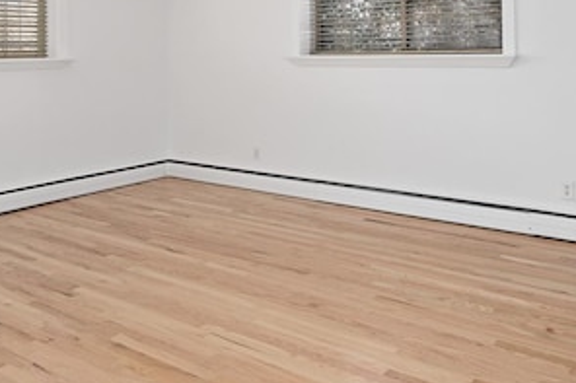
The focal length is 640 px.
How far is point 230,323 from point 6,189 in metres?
3.15

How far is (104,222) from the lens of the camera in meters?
4.94

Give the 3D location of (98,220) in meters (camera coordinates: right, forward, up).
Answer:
(-1.38, 5.00, -0.19)

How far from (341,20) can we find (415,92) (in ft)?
3.30

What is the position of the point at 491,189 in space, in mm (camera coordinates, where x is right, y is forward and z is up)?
(1437, 4405, 15)

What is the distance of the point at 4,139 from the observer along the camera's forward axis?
5.39 metres

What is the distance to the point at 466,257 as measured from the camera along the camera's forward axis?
3.81 m

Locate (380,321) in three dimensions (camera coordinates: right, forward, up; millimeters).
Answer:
(434, 2992, -587)

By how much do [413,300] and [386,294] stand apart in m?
0.16

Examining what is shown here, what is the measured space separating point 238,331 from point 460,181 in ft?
7.41

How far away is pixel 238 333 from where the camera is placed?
2.95 metres

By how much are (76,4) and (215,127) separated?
1.62 meters

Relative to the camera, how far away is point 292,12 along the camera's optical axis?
210 inches

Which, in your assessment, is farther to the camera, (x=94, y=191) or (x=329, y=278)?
(x=94, y=191)

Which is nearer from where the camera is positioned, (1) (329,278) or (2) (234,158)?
(1) (329,278)

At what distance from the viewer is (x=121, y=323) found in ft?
10.2

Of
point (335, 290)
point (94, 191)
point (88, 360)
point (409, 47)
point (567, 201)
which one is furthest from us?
point (94, 191)

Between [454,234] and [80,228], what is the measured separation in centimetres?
262

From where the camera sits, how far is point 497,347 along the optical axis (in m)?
2.67

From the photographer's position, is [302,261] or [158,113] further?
[158,113]

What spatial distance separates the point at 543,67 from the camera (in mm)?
3998

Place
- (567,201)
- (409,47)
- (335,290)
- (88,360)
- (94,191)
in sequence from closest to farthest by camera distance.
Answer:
(88,360)
(335,290)
(567,201)
(409,47)
(94,191)

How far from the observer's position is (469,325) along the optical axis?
2.89m
